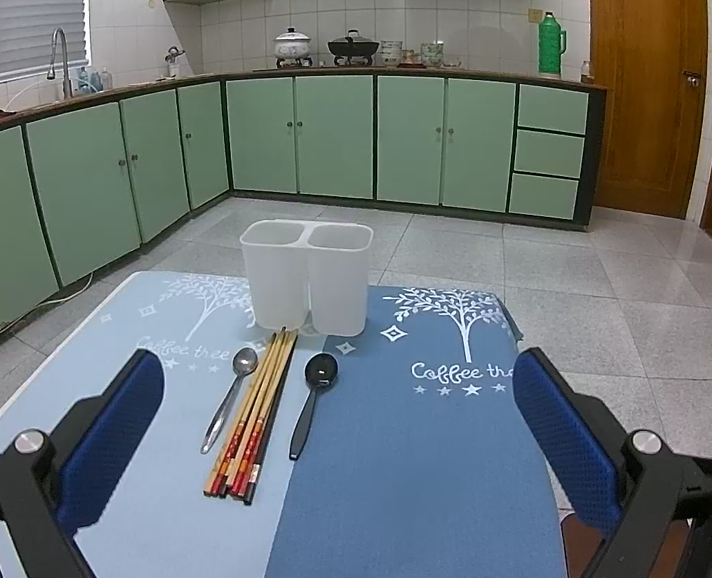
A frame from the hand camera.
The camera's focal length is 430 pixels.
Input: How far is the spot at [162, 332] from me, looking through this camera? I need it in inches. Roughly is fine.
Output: 20 inches or so.
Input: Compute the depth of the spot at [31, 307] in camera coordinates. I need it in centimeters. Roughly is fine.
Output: About 130 centimeters from the camera.
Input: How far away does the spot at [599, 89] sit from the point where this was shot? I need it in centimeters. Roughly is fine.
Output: The depth is 165 centimeters.
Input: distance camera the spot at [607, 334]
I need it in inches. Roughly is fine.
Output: Approximately 52 inches.
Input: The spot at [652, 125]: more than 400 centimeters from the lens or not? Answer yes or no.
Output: No
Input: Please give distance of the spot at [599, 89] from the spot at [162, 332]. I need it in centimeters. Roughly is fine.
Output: Around 210 centimeters, point to point.
